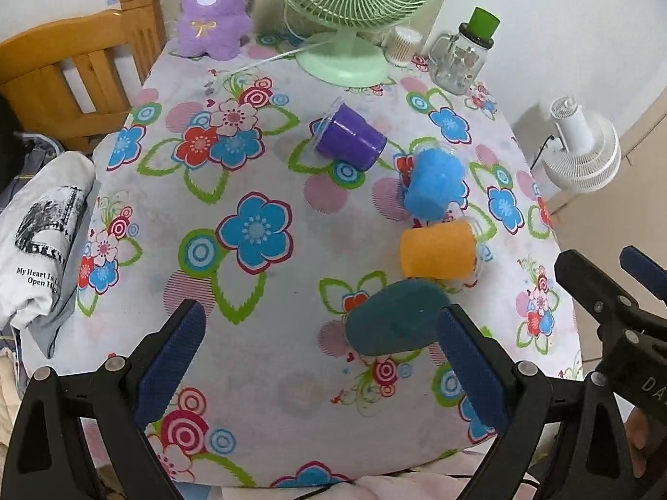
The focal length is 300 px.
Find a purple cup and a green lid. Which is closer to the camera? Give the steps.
Purple cup: at (349, 138), depth: about 34.1 cm
Green lid: at (484, 24), depth: about 38.1 cm
Compare the depths: 34.1 < 38.1
Answer: purple cup
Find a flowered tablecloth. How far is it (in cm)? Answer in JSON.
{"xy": [268, 183], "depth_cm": 35.8}
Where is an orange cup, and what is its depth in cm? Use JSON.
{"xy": [436, 248], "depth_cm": 29.0}
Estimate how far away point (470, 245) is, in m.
0.283
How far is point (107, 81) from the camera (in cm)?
50.6
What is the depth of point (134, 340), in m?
0.248
